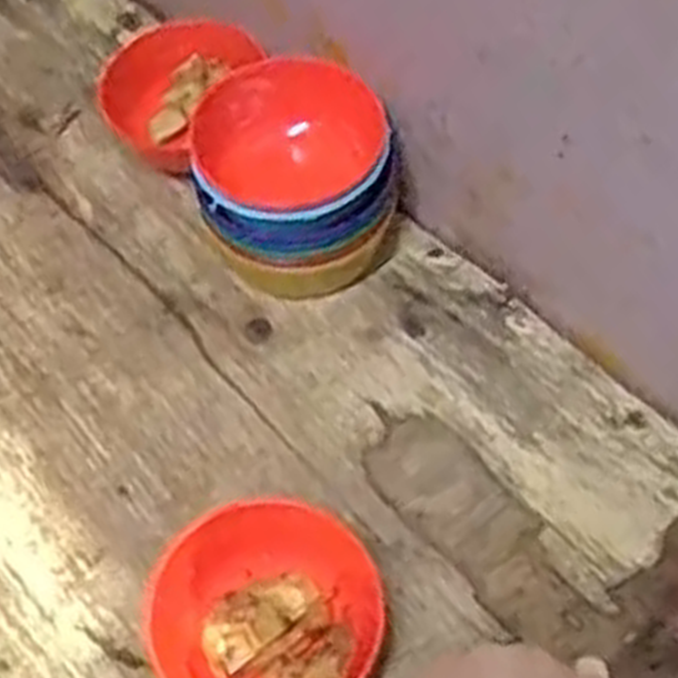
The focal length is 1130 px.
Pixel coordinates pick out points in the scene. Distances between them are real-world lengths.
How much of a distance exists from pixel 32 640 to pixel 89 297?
0.213m

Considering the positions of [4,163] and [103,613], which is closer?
[103,613]

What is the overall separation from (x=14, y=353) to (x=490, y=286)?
29.2 centimetres

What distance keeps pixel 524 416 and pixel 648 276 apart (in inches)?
4.52

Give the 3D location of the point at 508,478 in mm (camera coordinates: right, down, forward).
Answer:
(93, 76, 628)

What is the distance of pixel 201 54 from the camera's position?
0.746m

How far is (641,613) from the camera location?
58.4 centimetres

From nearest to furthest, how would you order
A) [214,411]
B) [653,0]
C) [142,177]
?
[653,0]
[214,411]
[142,177]

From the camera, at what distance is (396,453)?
0.640 m

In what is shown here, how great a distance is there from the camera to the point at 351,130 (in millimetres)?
685

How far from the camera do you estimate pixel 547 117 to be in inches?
21.76

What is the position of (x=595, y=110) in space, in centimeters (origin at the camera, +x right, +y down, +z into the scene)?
(11.9, -10.6, 52.6)

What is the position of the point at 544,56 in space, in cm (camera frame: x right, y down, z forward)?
(9.6, -13.1, 52.6)

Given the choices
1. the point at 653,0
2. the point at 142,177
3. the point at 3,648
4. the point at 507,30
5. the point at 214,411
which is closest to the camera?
the point at 653,0

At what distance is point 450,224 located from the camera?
68.8cm

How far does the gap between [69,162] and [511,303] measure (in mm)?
316

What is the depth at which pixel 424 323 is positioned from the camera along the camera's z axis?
26.74 inches

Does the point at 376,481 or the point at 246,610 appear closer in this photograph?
the point at 246,610

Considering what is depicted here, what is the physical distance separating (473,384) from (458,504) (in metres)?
0.073

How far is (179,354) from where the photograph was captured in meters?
0.677

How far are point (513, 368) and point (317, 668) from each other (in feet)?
0.689

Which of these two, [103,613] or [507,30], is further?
[103,613]

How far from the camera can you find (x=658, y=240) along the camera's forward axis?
54.9 centimetres
